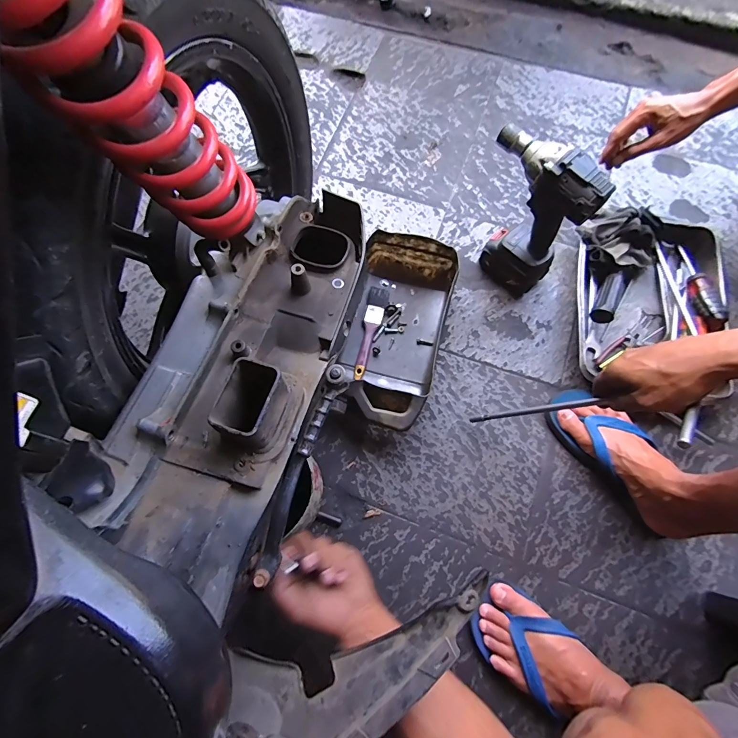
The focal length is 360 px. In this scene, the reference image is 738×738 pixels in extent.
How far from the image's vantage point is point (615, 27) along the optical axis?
97.2cm

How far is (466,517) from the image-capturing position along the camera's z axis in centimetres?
58.2

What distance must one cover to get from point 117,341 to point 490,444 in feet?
1.792

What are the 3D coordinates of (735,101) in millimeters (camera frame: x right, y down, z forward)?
(548, -399, 534)

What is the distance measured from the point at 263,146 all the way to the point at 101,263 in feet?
1.078

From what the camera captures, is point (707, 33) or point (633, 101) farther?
point (707, 33)

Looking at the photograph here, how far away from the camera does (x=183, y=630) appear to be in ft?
0.461

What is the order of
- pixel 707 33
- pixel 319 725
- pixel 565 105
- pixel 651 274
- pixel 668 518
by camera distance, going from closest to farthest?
pixel 319 725 < pixel 668 518 < pixel 651 274 < pixel 565 105 < pixel 707 33

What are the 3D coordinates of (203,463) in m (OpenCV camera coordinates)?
(-0.126, 0.072, 0.272)

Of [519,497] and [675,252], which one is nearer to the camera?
[519,497]

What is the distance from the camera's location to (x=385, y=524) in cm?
58.0

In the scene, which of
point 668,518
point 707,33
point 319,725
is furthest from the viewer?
point 707,33

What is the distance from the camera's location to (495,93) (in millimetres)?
846

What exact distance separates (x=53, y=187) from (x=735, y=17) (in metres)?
1.590

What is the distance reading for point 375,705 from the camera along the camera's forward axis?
330 mm

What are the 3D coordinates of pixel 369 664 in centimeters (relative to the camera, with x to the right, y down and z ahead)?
(0.0, 29.0, 35.1)

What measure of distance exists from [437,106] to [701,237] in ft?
1.998

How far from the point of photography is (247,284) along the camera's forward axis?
12.88 inches

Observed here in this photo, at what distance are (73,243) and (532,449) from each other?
2.102 feet

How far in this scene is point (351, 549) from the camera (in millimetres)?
435

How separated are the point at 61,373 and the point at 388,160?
75.5 centimetres

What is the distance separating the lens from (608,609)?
0.545 metres

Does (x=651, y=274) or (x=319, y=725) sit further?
(x=651, y=274)
